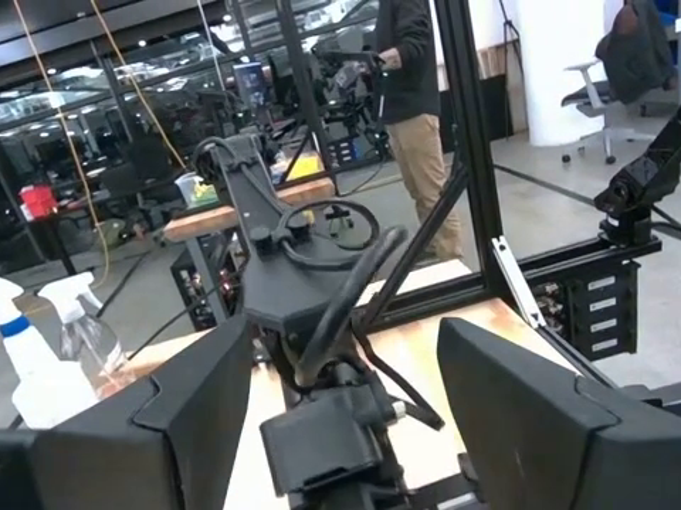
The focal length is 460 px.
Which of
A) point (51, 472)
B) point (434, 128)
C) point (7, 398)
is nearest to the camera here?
point (51, 472)

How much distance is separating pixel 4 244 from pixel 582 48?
586.2 cm

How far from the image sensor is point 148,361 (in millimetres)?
787

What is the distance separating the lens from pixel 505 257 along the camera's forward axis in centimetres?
75.0

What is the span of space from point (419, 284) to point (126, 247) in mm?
4412

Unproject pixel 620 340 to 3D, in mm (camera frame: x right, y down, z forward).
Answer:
(496, 153, 843)

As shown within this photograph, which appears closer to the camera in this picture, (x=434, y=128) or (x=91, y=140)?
(x=434, y=128)

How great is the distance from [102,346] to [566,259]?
772 millimetres

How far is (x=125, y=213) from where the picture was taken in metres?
4.532

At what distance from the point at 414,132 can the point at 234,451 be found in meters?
2.311

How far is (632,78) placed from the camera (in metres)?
3.697

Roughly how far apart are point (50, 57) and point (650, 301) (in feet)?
17.177

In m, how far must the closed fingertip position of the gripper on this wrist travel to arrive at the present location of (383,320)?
0.695

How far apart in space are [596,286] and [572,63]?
3988 millimetres

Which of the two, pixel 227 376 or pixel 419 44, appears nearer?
pixel 227 376

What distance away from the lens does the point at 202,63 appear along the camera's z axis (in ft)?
14.876

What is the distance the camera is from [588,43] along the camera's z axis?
13.007 feet

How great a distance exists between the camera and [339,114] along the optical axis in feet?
9.924

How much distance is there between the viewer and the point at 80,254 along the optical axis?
4.563m

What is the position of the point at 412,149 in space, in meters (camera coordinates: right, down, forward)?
(0.351, -0.524, 2.314)

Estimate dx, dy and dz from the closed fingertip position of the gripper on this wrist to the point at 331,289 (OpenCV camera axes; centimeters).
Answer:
(-0.8, -0.2, 13.2)

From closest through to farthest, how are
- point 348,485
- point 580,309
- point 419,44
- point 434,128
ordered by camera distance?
point 348,485
point 580,309
point 419,44
point 434,128

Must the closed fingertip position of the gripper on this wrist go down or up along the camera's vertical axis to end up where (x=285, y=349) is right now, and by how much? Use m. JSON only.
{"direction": "down", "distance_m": 0.032}

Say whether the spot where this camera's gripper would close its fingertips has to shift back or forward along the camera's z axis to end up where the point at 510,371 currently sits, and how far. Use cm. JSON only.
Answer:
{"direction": "back", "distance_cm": 3.2}

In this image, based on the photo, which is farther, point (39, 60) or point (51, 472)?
point (39, 60)

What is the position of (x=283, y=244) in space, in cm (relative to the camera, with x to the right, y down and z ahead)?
(-3.5, -0.6, 27.8)

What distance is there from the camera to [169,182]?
15.029 ft
